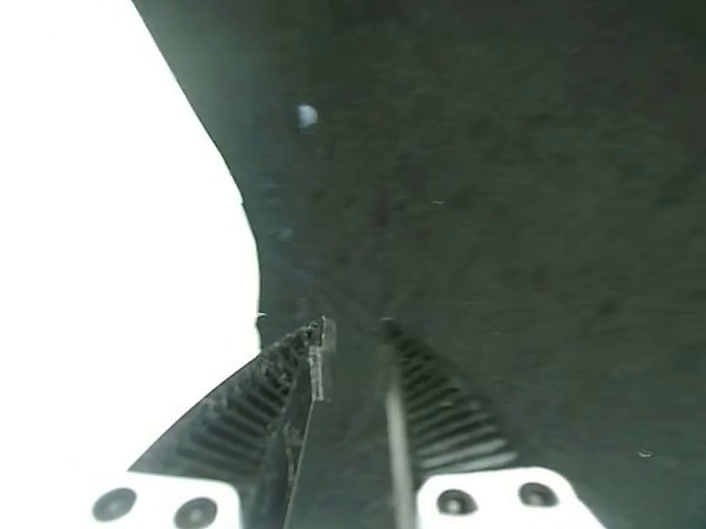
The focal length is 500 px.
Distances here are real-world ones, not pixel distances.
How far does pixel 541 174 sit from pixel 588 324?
67 millimetres

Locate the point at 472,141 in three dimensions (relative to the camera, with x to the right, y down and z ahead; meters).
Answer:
(0.049, -0.046, 0.198)

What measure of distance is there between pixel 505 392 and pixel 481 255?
62mm

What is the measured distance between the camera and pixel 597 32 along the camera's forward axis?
0.192 m

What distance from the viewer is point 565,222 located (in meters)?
0.205

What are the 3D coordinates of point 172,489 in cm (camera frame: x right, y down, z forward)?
(-2.6, 3.4, 7.4)

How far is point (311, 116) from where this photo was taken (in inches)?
7.66

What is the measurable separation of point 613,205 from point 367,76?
11.2 cm

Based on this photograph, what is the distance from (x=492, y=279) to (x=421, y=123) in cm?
7.0

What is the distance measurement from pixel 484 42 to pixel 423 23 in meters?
0.025

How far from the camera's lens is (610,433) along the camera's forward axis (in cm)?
22.1

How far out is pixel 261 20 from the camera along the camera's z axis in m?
0.189

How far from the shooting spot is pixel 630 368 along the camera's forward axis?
0.709 ft

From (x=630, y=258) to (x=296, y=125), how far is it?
0.147 metres

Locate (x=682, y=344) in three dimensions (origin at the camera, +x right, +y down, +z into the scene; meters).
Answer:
(0.143, 0.037, 0.215)

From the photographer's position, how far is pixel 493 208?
0.203 m

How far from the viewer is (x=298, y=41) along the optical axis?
191mm

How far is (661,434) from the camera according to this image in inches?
8.73
